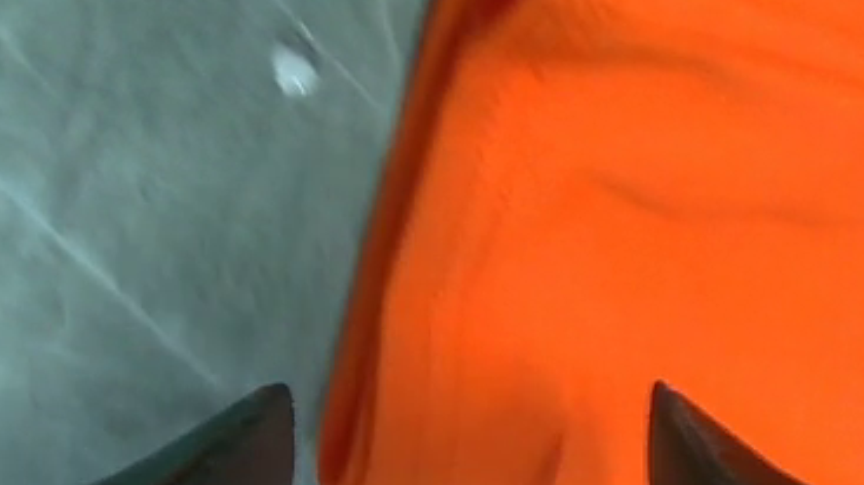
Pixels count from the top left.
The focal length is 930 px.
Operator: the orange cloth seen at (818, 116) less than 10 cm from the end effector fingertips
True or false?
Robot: True
